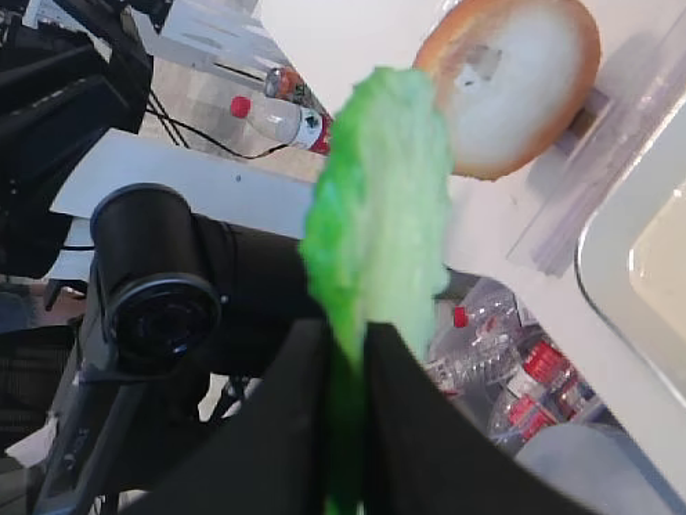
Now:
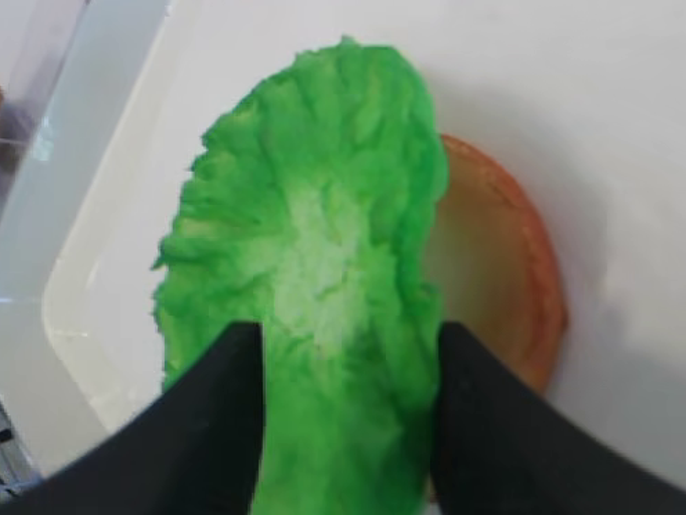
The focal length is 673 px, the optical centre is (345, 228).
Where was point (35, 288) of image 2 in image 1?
[625, 240]
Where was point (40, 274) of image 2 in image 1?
[634, 228]
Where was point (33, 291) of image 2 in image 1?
[624, 243]
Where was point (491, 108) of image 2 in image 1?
out of view
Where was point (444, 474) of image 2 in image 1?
on the gripper
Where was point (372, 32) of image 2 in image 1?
out of view
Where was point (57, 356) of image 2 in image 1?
[646, 303]
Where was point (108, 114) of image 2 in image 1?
out of view
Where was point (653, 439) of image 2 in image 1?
out of view
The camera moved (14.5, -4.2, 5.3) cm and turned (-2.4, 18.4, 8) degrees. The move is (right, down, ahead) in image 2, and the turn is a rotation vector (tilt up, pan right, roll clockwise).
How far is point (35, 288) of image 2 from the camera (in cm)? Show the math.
In image 1: (625, 240)
Lens distortion: small
With the camera's turn undone = (625, 240) rotated by (2.4, -18.4, -8) degrees = (392, 190)
Disparity in x = 392 - 35 = 357 px
Pixels from centre = 392 - 345 = 47 px
Depth = (focal length × move right - pixels from centre × move ahead) / disparity = (673 × 14.5 - 47 × 5.3) / 357 = (9758.5 - 249.1) / 357 = 9509.4 / 357 = 26.6 cm
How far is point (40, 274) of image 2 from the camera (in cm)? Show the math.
In image 1: (634, 228)
Lens distortion: small
With the camera's turn undone = (634, 228) rotated by (2.4, -18.4, -8) degrees = (398, 178)
Disparity in x = 398 - 40 = 358 px
Pixels from centre = 398 - 345 = 53 px
Depth = (focal length × move right - pixels from centre × move ahead) / disparity = (673 × 14.5 - 53 × 5.3) / 358 = (9758.5 - 280.9) / 358 = 9477.6 / 358 = 26.5 cm
